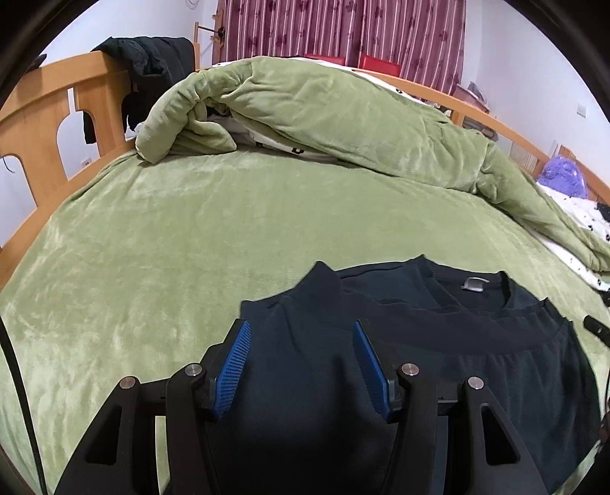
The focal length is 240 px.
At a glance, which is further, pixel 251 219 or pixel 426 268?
pixel 251 219

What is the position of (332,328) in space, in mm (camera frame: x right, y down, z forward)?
(25, 50, 181)

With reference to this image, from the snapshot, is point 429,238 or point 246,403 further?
point 429,238

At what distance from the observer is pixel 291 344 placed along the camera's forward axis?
0.165 metres

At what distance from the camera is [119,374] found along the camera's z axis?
0.147 meters

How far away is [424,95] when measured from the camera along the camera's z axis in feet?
2.091

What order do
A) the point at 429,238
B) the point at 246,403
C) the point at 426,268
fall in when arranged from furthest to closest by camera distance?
the point at 429,238 → the point at 426,268 → the point at 246,403

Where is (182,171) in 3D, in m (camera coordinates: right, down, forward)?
(-0.259, -0.205, 0.434)

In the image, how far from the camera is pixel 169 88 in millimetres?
413

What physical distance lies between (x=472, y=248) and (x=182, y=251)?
17.14 inches

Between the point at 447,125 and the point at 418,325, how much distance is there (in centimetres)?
64.5

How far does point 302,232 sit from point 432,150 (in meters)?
0.449

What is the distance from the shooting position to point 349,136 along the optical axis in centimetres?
45.3

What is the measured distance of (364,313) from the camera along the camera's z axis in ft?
0.680

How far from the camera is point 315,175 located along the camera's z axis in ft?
1.419

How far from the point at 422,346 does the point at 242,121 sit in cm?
55.9

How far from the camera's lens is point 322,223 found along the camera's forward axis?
12.62 inches
